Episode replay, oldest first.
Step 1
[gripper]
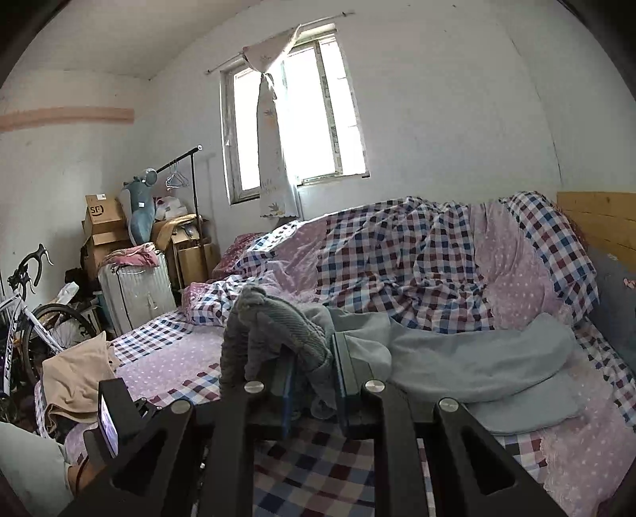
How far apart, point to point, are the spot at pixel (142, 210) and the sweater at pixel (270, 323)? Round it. 1.8 m
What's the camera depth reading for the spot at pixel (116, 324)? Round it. 1.1 m
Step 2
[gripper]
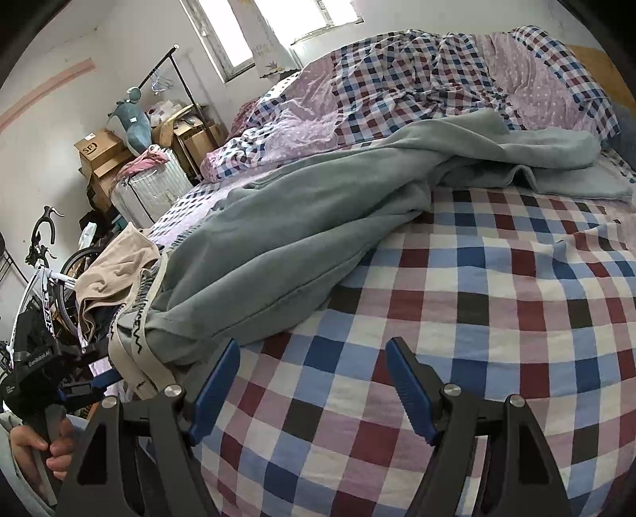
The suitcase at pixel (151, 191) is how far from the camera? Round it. 1.1 m
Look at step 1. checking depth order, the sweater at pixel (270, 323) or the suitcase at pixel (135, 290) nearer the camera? the sweater
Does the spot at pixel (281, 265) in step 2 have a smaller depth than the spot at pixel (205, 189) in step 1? yes
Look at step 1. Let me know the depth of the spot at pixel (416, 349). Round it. 0.5 m
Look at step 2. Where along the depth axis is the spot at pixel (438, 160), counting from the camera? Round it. 0.2 m
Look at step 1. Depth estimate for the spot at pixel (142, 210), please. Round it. 1.3 m
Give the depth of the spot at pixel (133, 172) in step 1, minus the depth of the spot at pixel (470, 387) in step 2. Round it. 1.7 m
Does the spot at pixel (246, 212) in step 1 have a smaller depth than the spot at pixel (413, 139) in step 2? no
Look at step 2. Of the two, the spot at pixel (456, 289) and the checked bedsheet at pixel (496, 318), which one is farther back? the spot at pixel (456, 289)
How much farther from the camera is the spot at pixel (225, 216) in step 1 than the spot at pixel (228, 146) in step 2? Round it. 0.8 m
